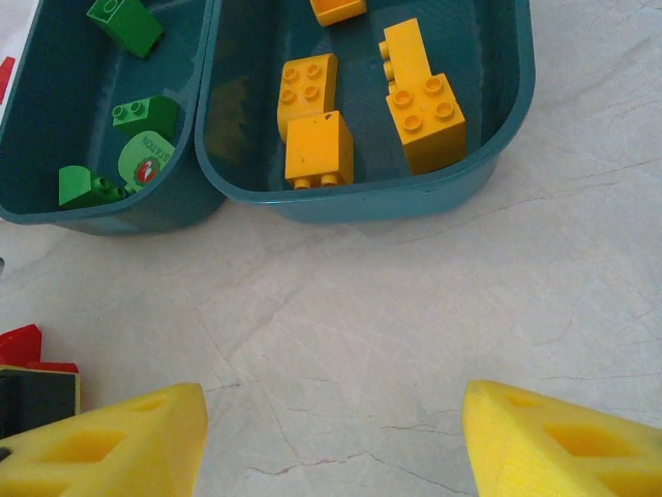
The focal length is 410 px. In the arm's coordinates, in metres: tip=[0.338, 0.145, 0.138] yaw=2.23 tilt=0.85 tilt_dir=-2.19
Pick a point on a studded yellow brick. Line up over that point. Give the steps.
Studded yellow brick: at (428, 118)
Where the gripper would land: (409, 399)
Error right in the picture ≈ 0.025 m
Error up in the picture ≈ 0.131 m
Picture right, in the arm's axes = (cos(yaw), sin(yaw)) = (cos(2.23), sin(2.23)) = (-0.612, 0.790)
Picture up, in the arm's axes = (-sin(yaw), cos(yaw)) = (-0.790, -0.612)
Move = error right × picture right + error up × picture up = 0.025 × (-0.612, 0.790) + 0.131 × (-0.790, -0.612) = (-0.119, -0.060) m
New position = tip + move = (0.338, 0.145) + (-0.119, -0.060) = (0.219, 0.085) m
Length of the move = √((-0.119)² + (-0.060)²) = 0.133 m
Lined up to begin with (within 0.02 m)? 0.133 ≥ 0.02, so no
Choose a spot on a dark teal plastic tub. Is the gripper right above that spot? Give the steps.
Dark teal plastic tub: at (479, 44)
Where the gripper would land: (409, 399)
Error right in the picture ≈ 0.060 m
Error up in the picture ≈ 0.204 m
Picture right, in the arm's axes = (cos(yaw), sin(yaw)) = (cos(2.23), sin(2.23)) = (-0.612, 0.790)
Picture up, in the arm's axes = (-sin(yaw), cos(yaw)) = (-0.790, -0.612)
Move = error right × picture right + error up × picture up = 0.060 × (-0.612, 0.790) + 0.204 × (-0.790, -0.612) = (-0.198, -0.077) m
New position = tip + move = (0.338, 0.145) + (-0.198, -0.077) = (0.140, 0.068) m
Length of the move = √((-0.198)² + (-0.077)²) = 0.212 m
Lined up (within 0.02 m)? 0.212 ≥ 0.02, so no
